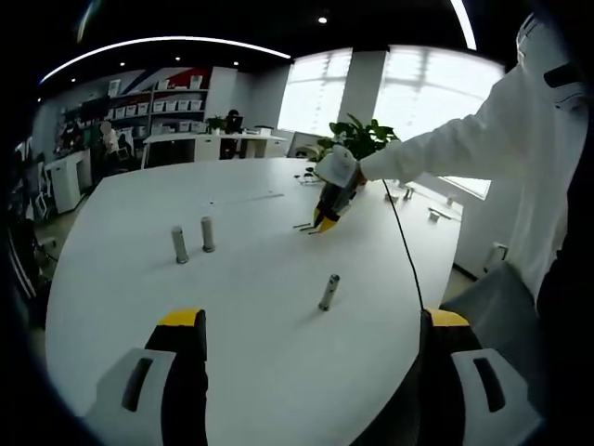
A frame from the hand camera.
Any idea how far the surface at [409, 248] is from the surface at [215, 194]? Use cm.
60.6 centimeters
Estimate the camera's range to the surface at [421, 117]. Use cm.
191.3 centimeters
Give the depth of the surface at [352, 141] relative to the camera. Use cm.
81.9 centimeters
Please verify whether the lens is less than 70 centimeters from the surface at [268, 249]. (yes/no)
yes
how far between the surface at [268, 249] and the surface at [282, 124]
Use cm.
422.1 centimeters
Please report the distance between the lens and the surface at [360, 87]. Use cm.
235.0 centimeters
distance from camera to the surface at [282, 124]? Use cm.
388.4 centimeters
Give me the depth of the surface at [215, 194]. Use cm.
56.8 centimeters
